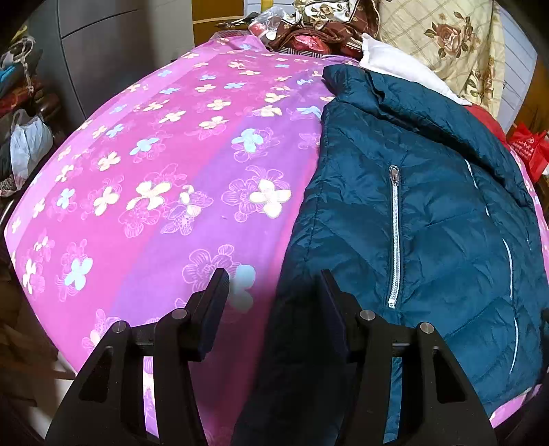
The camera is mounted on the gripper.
> distance camera the pink flowered bedsheet at <164, 177>
A. 35.1 centimeters
B. 19.9 centimeters
B. 19.9 centimeters
> How far does the camera sit from the white cloth at <404, 69>?
A. 24.8 centimeters
B. 79.8 centimeters
C. 143.1 centimeters
D. 44.5 centimeters
D. 44.5 centimeters
> Is it the case that the spot at pixel <128, 314> lies farther from the camera than the teal puffer jacket at <404, 219>?
A. Yes
B. No
B. No
> How far back from the lens is the pocket zipper at <395, 237>?
A. 9.8 centimeters
B. 14.9 centimeters
C. 6.4 centimeters
B. 14.9 centimeters
> how far apart the white cloth at <404, 69> and the spot at pixel <401, 291>
A. 29.0 centimeters
B. 72.4 centimeters
C. 114.4 centimeters
D. 45.8 centimeters
B. 72.4 centimeters
